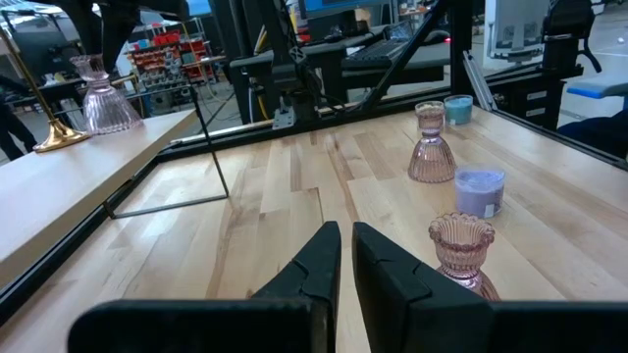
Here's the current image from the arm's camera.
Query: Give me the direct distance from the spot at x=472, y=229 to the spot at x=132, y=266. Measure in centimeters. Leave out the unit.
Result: 39.1
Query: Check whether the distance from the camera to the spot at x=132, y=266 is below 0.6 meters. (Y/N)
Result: Y
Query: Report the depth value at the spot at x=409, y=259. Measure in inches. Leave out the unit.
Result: 3.0
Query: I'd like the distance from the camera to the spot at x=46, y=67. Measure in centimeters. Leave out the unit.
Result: 317.0
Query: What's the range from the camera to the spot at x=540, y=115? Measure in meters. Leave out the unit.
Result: 0.716
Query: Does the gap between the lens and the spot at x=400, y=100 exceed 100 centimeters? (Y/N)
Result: N
